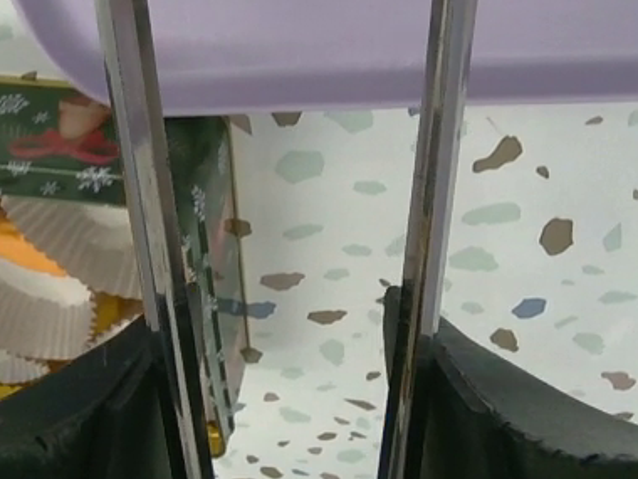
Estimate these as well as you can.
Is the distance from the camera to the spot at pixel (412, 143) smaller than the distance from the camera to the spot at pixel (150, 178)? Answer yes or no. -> No.
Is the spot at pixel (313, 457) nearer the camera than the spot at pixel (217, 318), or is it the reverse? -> For the spot at pixel (313, 457) versus the spot at pixel (217, 318), closer to the camera is the spot at pixel (217, 318).
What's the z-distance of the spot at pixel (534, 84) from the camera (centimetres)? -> The estimated depth of the spot at pixel (534, 84) from the camera is 19.5 centimeters.
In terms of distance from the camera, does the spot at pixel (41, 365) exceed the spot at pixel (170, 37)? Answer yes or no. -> Yes.
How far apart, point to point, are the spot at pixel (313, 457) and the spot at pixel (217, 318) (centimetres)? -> Measured point to point, the spot at pixel (313, 457) and the spot at pixel (217, 318) are 21.0 centimeters apart.
